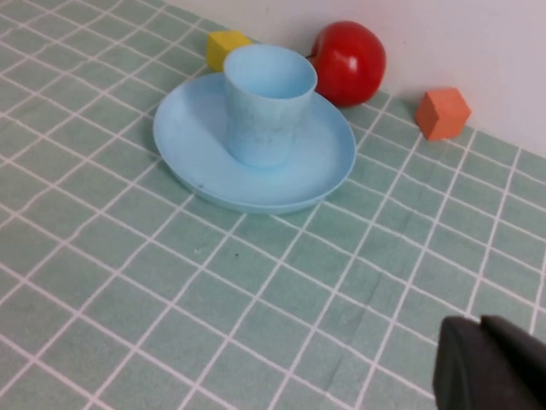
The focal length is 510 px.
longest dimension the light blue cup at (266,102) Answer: 10.5 centimeters
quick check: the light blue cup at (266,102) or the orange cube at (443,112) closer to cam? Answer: The light blue cup
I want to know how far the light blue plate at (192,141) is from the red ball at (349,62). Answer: 17.2 centimeters
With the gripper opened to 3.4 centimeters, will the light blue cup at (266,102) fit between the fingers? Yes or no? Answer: No
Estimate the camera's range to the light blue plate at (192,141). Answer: 48.3 centimeters
